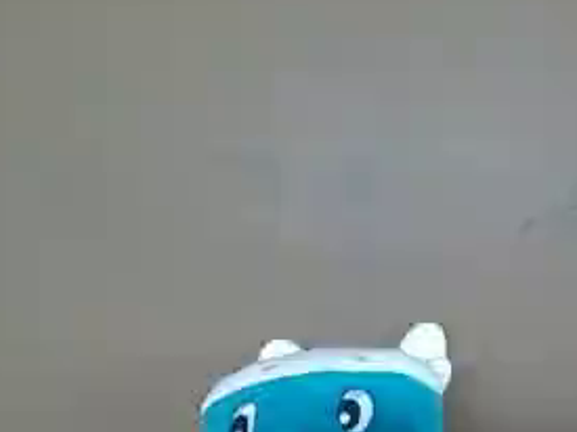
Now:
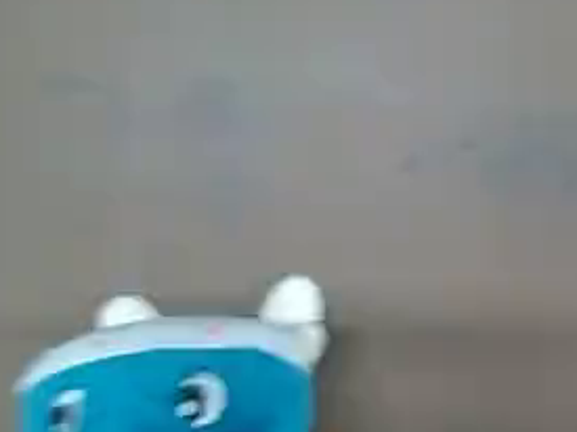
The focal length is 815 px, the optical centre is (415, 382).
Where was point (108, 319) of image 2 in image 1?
[272, 354]
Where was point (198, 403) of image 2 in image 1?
[351, 415]
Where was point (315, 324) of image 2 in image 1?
[444, 362]
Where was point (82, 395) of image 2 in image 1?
[254, 409]
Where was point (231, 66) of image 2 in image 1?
[375, 146]
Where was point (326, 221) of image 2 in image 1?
[452, 275]
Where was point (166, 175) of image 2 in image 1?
[318, 237]
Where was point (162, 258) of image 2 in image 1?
[312, 308]
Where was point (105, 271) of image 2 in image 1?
[264, 319]
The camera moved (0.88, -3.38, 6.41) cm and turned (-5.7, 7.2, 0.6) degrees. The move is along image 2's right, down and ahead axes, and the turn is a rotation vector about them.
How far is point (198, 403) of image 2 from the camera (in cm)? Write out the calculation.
In image 1: (351, 415)
Lens distortion: small
With the camera's turn undone = (351, 415) rotated by (5.7, -7.2, -0.6) degrees = (246, 335)
Parallax in y = 335 − 403 = -68 px
Pixels from centre = 335 − 382 = -47 px
Depth = (focal length × move down − pixels from centre × move ahead) / parallax = (815 × (-3.38) − (-47) × 6.41) / (-68) = (-2754.7 − (-301.27)) / (-68) = -2453.43 / (-68) = 36.1 cm
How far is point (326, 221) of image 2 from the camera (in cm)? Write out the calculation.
In image 1: (452, 275)
Lens distortion: small
With the camera's turn undone = (452, 275) rotated by (5.7, -7.2, -0.6) degrees = (347, 191)
Parallax in y = 191 − 221 = -30 px
Pixels from centre = 191 − 382 = -191 px
Depth = (focal length × move down − pixels from centre × move ahead) / parallax = (815 × (-3.38) − (-191) × 6.41) / (-30) = (-2754.7 − (-1224.31)) / (-30) = -1530.39 / (-30) = 51.0 cm
